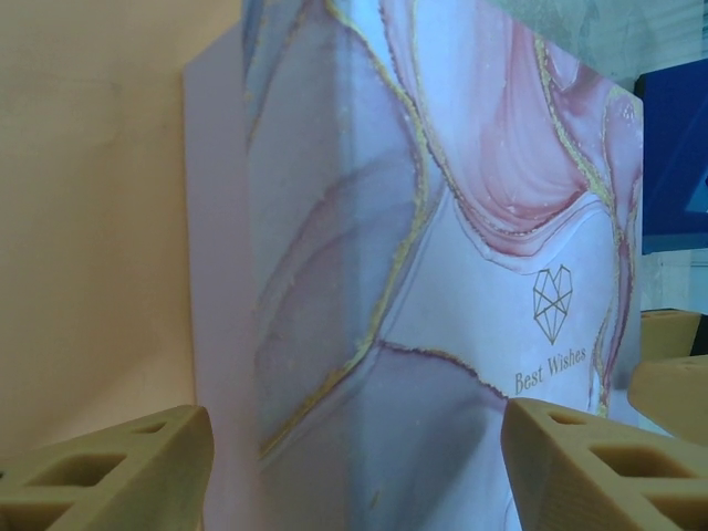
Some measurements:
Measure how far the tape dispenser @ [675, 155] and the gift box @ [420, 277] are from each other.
375 mm.
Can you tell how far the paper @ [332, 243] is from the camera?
67 mm.
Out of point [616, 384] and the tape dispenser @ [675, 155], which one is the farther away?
The tape dispenser @ [675, 155].
